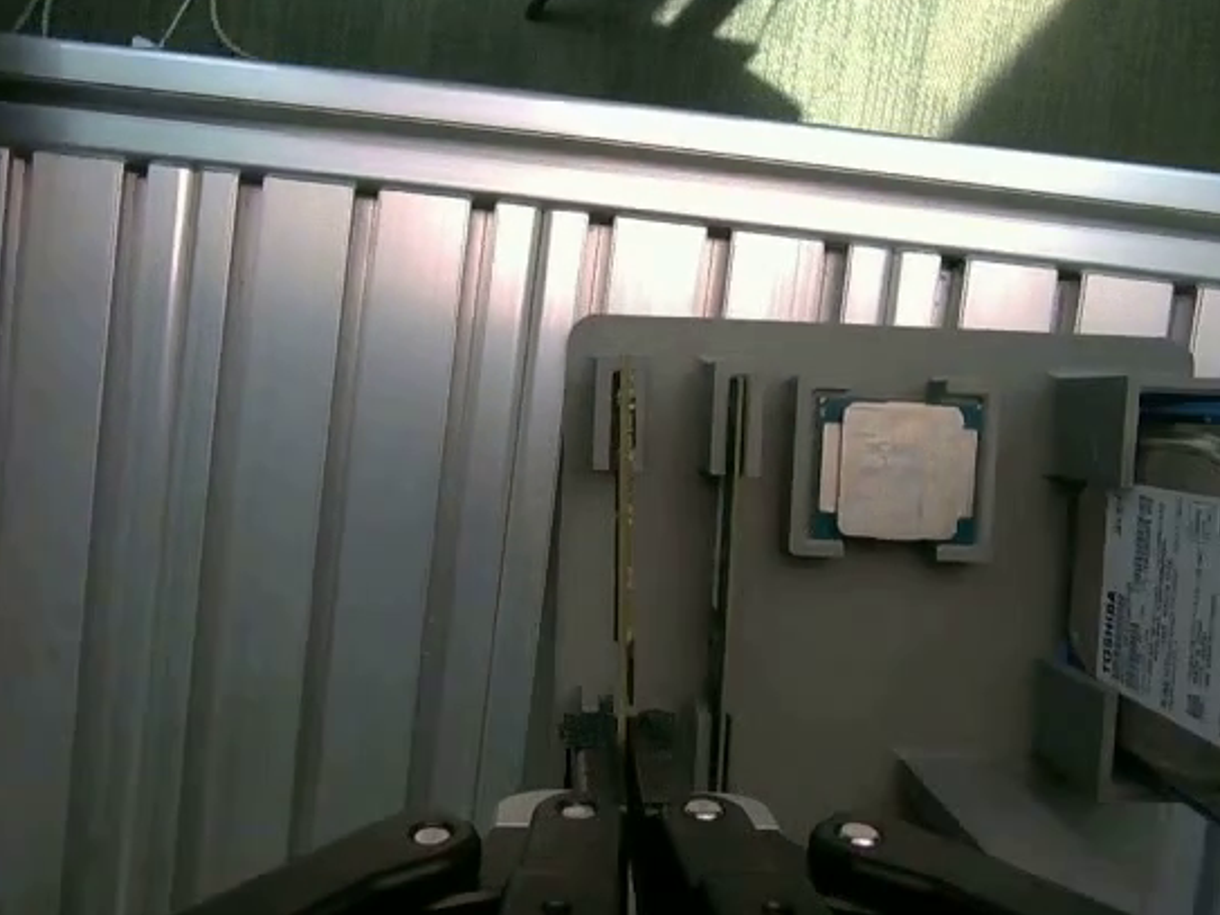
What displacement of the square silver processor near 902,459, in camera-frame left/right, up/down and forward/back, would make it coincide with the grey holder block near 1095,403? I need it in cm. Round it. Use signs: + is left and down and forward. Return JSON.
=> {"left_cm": -6, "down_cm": -2, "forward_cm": -1}
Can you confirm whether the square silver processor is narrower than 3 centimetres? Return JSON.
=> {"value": false}
